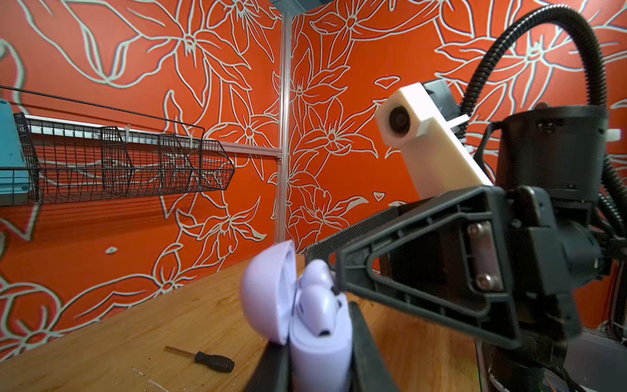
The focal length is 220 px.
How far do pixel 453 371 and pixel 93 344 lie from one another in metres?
0.681

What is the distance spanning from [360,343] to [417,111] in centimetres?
12.1

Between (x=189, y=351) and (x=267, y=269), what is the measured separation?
1.615 feet

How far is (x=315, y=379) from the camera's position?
6.2 cm

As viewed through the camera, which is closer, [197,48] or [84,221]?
[84,221]

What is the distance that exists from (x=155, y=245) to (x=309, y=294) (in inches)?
27.53

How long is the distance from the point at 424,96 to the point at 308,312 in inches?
5.30

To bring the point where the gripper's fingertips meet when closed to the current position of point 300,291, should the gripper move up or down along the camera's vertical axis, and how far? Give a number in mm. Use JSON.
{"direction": "up", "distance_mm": 17}

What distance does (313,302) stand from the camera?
0.069m

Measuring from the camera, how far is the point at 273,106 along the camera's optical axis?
3.042 feet

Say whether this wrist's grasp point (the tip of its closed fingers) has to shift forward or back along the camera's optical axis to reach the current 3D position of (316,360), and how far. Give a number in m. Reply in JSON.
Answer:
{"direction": "back", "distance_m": 0.033}

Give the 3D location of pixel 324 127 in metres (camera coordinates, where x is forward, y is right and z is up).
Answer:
(0.886, 0.023, 0.230)

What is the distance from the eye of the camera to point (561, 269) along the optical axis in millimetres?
95

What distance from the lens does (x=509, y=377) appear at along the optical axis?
0.350 metres

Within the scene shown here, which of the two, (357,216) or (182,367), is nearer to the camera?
(182,367)

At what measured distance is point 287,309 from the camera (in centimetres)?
7.1

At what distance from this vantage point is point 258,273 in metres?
0.073

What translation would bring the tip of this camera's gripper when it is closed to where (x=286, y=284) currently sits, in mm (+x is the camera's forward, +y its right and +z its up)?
(-19, -10, 20)

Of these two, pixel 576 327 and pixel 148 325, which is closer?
pixel 576 327

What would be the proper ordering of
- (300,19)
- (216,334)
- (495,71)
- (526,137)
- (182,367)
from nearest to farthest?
(526,137), (182,367), (216,334), (495,71), (300,19)

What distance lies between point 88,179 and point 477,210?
0.671 meters

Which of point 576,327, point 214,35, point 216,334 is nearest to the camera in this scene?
point 576,327

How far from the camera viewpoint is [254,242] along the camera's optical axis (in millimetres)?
907

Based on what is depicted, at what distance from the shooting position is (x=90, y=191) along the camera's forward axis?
1.512 ft

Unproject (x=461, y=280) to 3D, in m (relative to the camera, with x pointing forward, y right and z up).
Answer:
(0.102, 0.067, -0.040)

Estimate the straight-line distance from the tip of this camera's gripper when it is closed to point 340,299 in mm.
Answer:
21

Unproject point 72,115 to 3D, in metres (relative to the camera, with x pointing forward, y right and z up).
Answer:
(0.440, -0.496, 0.136)
